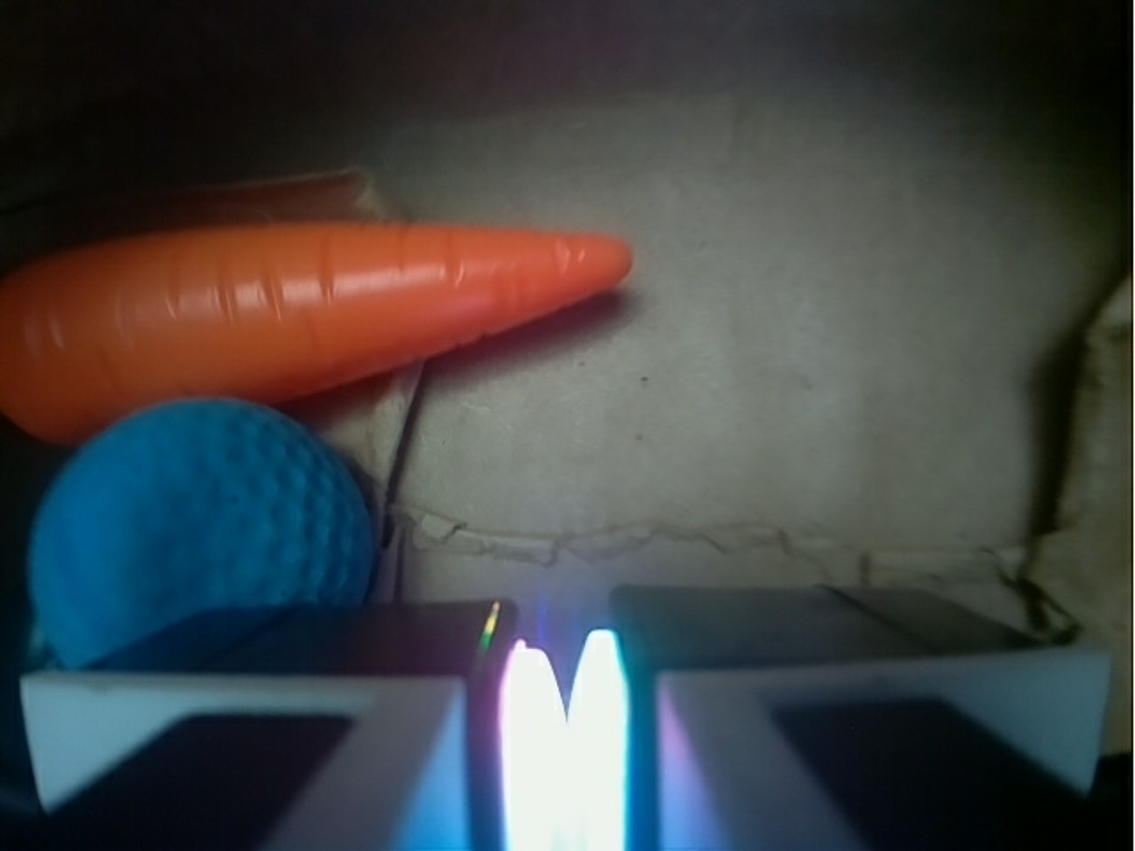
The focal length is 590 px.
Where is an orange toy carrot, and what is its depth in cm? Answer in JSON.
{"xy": [302, 318], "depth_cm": 7.4}
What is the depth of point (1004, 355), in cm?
8.6
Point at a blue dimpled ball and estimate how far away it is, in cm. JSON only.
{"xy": [187, 525], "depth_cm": 6.2}
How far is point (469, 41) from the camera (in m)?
0.088
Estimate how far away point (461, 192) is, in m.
0.095
